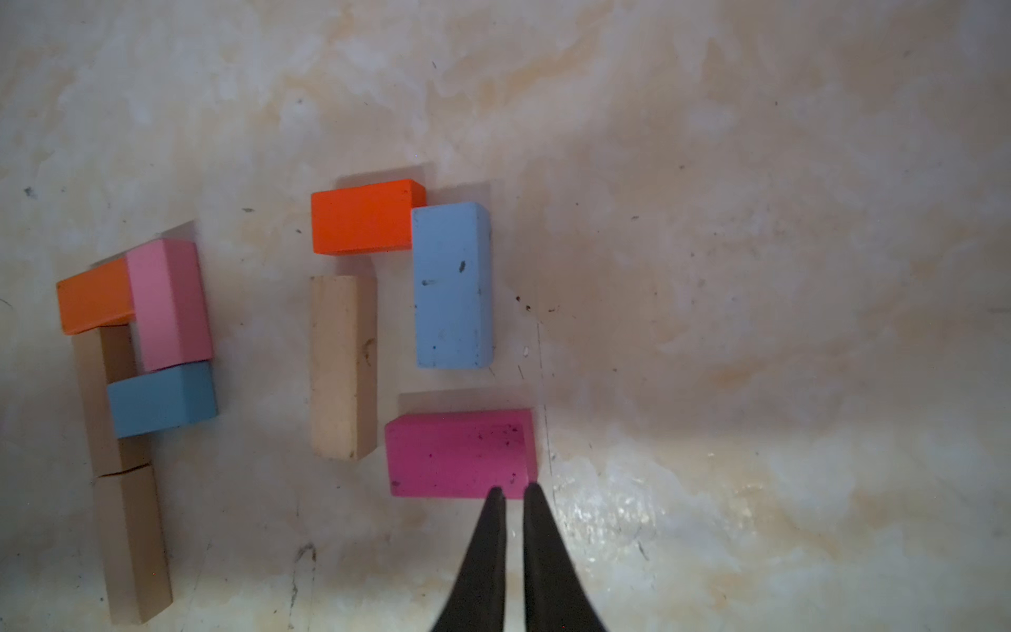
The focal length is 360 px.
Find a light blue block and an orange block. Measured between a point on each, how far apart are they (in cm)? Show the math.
Light blue block: at (451, 231), depth ≈ 14.0 cm
Orange block: at (363, 216), depth ≈ 15.2 cm
Difference in the image plane ≈ 4.1 cm
Depth difference = 15.2 - 14.0 = 1.2 cm
Total distance = √(difference in the image plane² + depth difference²) = √(4.1² + 1.2²) = 4.3 cm
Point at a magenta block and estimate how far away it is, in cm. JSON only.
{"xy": [454, 455], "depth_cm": 14.2}
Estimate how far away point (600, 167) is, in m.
0.139
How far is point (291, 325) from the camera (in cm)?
17.8
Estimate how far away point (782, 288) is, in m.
0.125
